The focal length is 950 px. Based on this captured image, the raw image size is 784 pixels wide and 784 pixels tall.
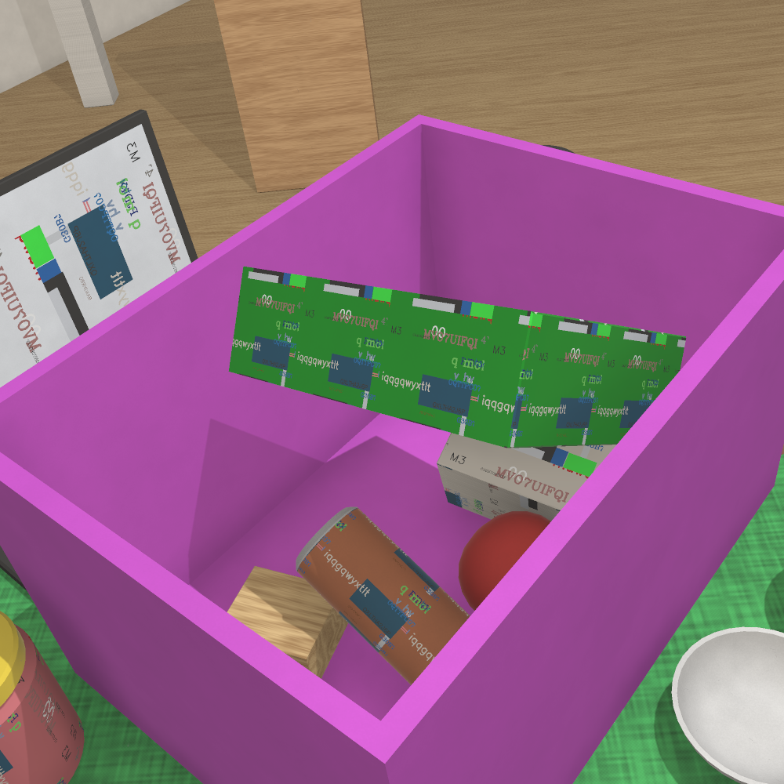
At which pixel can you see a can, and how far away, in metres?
(380, 592), 0.543 metres

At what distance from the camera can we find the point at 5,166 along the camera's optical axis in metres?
3.258

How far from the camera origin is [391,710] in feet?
1.101

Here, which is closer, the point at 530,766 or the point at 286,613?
the point at 530,766

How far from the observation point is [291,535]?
2.263ft

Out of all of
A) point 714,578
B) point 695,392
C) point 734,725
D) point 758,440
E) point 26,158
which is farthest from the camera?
point 26,158

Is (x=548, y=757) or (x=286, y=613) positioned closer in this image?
(x=548, y=757)

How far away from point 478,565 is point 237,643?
23.7cm

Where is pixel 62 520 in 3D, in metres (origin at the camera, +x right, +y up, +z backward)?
(-0.147, -0.057, -0.424)

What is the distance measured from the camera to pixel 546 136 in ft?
9.805

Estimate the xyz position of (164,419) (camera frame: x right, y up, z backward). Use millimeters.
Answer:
(-142, -17, -589)

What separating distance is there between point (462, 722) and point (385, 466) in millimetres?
376

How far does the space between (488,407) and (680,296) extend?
0.829 ft

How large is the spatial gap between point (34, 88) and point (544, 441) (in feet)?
12.613

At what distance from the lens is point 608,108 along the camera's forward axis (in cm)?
308.8

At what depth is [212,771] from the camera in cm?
51.9

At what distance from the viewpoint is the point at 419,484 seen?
0.714 m

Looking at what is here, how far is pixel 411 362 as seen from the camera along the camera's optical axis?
1.507 feet
